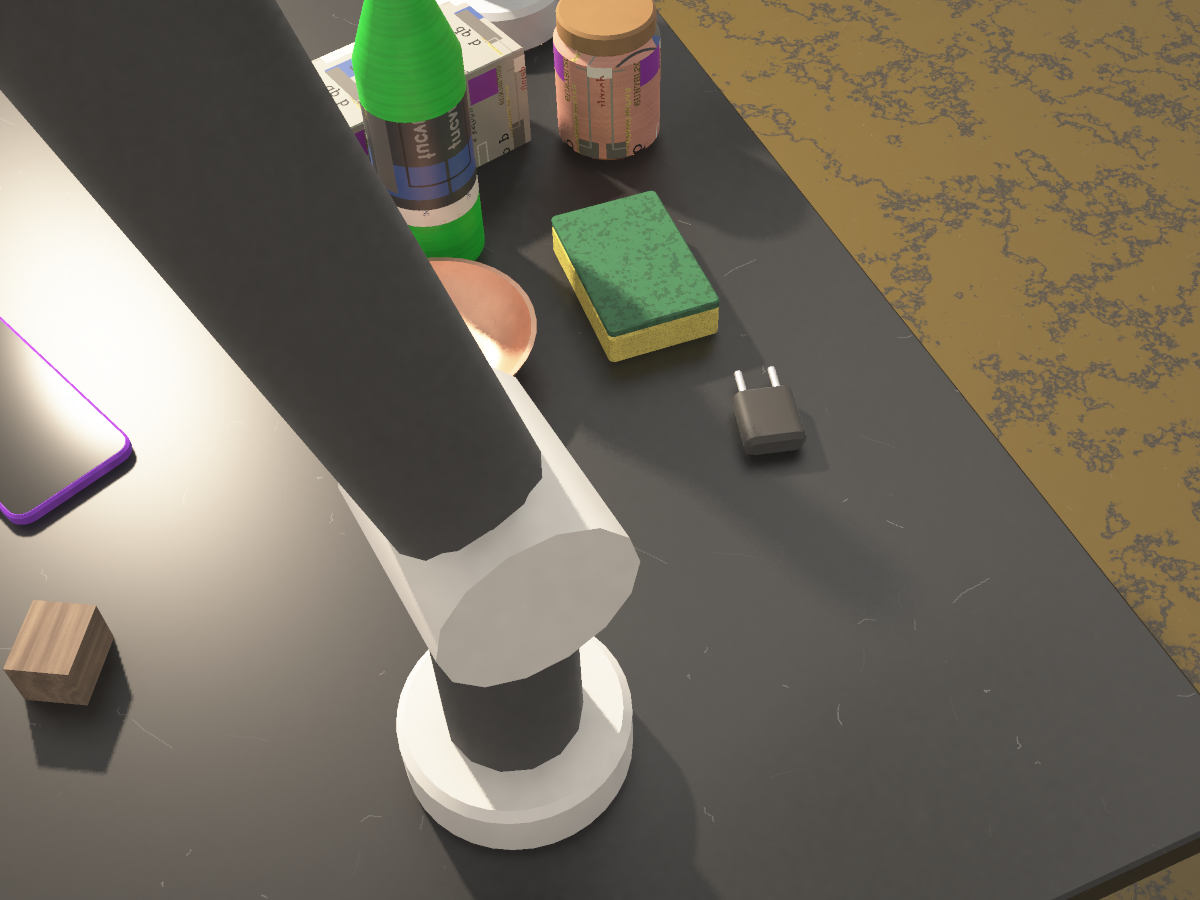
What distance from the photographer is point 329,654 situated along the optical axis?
681 mm

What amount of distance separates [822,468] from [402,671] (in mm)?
246

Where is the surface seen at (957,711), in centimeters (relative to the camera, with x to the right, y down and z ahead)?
(16.8, 12.3, 65.3)

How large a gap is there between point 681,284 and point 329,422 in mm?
429

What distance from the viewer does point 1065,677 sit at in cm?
66.3

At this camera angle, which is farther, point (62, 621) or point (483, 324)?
point (483, 324)

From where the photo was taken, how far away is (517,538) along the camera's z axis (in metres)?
0.46

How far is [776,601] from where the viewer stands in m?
0.69

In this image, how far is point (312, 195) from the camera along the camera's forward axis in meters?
0.33

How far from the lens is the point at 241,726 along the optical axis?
65.8cm

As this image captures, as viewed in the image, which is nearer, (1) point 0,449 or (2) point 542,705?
(2) point 542,705

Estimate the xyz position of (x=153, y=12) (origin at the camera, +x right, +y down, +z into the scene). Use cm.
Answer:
(-9.0, -8.8, 27.9)

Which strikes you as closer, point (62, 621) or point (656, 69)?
point (62, 621)

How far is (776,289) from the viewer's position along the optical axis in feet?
2.73

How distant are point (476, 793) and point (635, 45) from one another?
0.47 m

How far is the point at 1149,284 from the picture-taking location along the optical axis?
5.620 ft

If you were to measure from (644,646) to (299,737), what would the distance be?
0.17 meters
